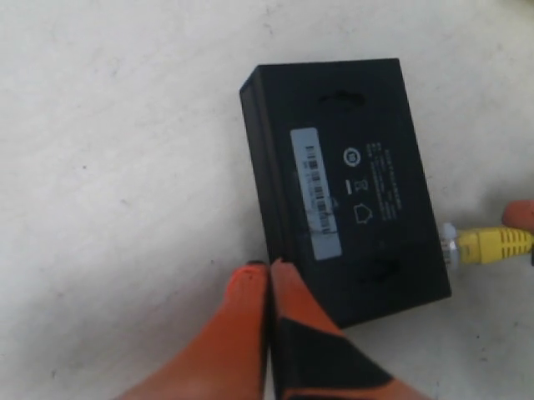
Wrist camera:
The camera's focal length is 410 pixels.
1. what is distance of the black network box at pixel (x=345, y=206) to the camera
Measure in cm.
approximately 12.5 cm
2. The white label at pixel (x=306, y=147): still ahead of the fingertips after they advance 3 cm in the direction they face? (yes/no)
no
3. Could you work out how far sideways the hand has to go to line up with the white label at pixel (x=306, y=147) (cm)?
1.1 cm to the right
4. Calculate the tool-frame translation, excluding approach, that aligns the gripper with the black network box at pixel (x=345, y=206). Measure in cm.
2.3 cm to the right; 2.1 cm up
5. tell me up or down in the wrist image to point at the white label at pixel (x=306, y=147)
up
